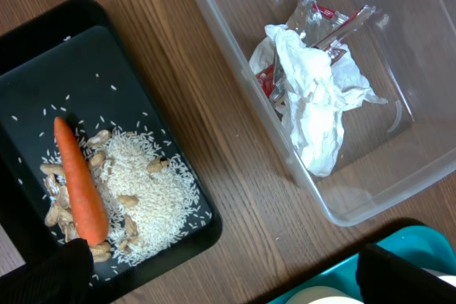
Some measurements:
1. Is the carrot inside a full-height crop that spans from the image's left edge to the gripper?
Yes
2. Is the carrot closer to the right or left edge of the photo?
Left
